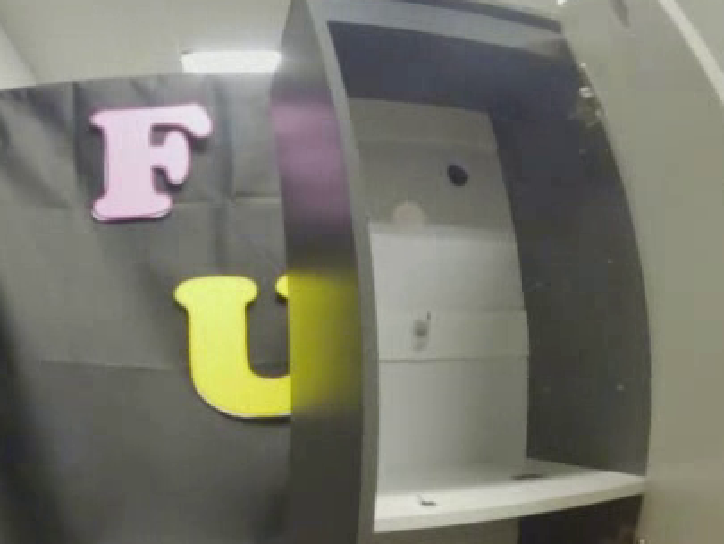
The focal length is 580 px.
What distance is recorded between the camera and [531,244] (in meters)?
0.924

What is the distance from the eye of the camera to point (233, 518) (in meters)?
0.977

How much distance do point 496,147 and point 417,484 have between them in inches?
25.91

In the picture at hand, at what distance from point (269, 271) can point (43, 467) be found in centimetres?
67.0

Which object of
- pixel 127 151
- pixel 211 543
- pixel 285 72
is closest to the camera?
pixel 285 72

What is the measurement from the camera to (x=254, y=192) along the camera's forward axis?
1.321 m

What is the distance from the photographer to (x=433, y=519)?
51.1cm

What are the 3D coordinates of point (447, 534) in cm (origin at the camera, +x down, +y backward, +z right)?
(42.7, -79.6, 16.9)

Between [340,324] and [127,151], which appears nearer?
[340,324]

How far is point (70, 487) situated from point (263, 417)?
412 millimetres

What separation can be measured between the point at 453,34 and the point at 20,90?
1.177 metres

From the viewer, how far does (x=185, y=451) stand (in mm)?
1001

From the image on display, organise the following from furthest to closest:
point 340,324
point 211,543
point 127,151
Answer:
point 127,151 > point 211,543 > point 340,324

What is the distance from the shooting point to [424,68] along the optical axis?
0.819 meters

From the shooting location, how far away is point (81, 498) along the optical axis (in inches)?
35.50

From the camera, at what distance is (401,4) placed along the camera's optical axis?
2.298ft

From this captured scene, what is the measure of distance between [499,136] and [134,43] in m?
2.715

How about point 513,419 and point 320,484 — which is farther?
point 513,419

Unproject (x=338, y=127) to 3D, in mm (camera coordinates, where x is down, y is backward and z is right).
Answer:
(-166, -580, -14)

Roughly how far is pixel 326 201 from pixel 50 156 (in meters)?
0.927

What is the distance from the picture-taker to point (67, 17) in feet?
8.306

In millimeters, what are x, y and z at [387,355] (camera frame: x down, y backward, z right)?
(135, -846, 40)

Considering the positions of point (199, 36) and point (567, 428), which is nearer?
point (567, 428)
